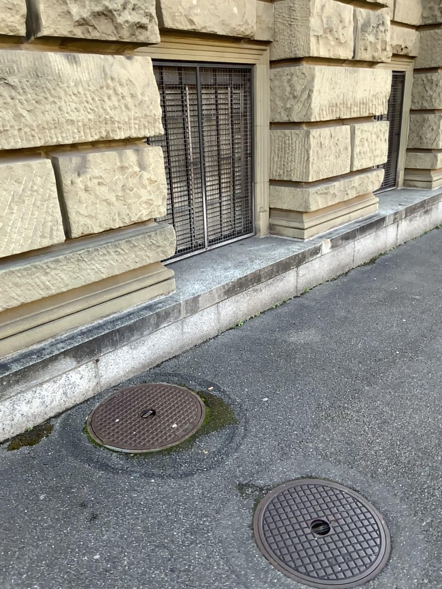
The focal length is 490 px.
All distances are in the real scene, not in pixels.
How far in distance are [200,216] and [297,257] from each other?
0.94 metres

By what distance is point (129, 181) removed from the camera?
9.71 feet

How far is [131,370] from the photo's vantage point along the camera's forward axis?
3.13 m

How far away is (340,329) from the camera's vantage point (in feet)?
12.3

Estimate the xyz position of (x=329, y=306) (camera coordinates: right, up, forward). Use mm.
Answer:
(939, -155, 4184)

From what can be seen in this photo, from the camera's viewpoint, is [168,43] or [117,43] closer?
[117,43]

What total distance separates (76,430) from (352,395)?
158cm

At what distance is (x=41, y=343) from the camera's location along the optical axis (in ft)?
8.95

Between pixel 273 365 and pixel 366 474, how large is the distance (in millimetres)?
1071

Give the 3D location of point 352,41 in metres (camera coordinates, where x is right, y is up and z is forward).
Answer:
(1.23, 2.29, 4.51)

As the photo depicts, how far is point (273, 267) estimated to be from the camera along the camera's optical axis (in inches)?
162

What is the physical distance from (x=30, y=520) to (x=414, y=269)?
422cm

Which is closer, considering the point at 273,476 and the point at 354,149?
the point at 273,476

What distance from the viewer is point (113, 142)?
2801 millimetres

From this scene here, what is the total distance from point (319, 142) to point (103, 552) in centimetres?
381

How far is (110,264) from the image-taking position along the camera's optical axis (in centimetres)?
290

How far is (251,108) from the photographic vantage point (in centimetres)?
446

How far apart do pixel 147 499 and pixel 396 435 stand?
131cm

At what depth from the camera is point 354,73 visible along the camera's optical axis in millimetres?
4668

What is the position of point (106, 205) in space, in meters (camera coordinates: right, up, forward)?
(-0.67, 0.49, 2.87)

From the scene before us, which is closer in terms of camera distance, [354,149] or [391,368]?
[391,368]

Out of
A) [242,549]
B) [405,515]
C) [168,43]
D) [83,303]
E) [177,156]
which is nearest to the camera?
[242,549]

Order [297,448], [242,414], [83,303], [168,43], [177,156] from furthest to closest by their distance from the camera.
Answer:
[177,156] > [168,43] > [83,303] > [242,414] > [297,448]
